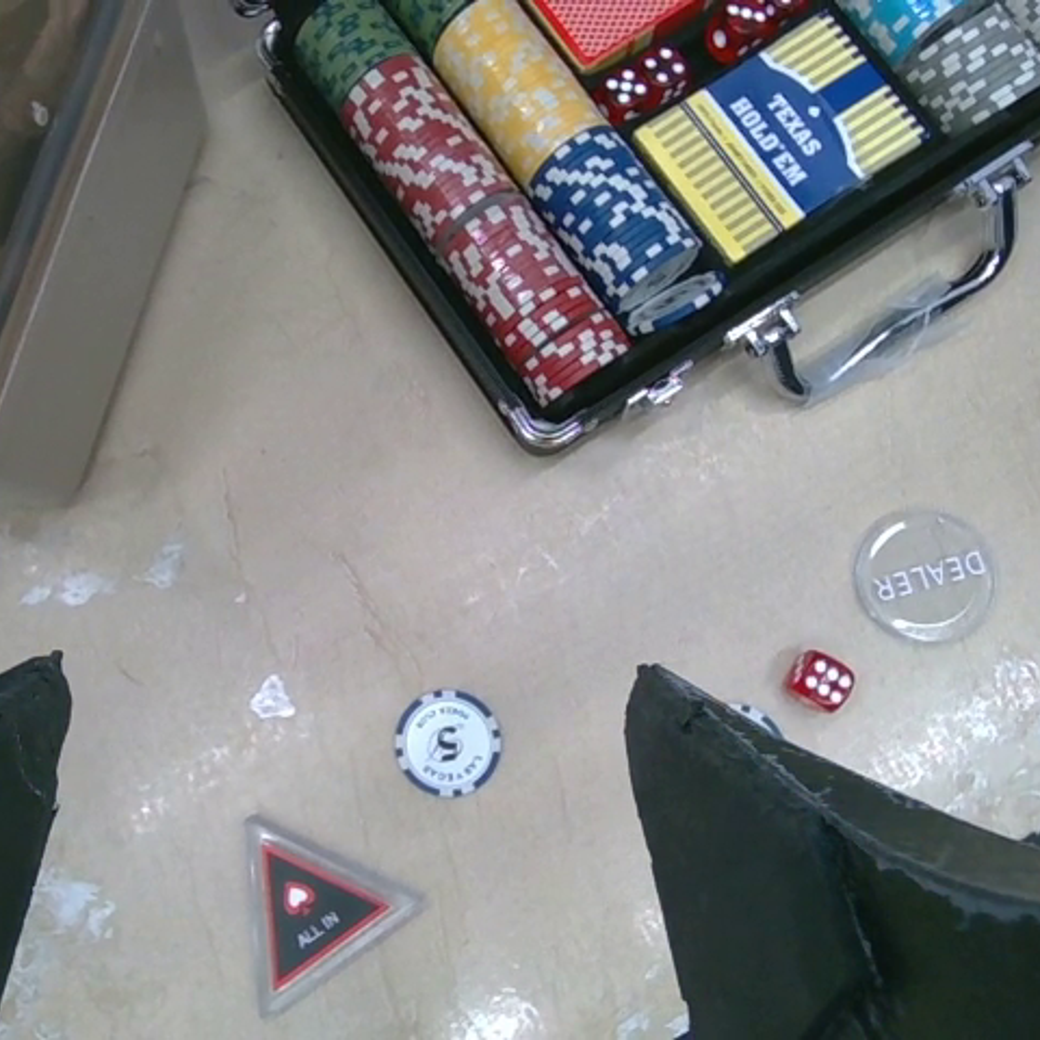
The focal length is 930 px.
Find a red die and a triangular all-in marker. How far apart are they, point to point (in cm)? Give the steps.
Red die: pixel (820, 681), depth ~ 33.7 cm
Triangular all-in marker: pixel (328, 904), depth ~ 34.3 cm
Difference across the image ~ 19.8 cm
Depth difference = 34.3 - 33.7 = 0.6 cm
Distance = sqrt(difference across the image**2 + depth difference**2) = sqrt(19.8**2 + 0.6**2) = 19.8 cm
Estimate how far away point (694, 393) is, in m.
0.37
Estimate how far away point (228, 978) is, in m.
0.35
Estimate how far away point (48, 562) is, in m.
0.38
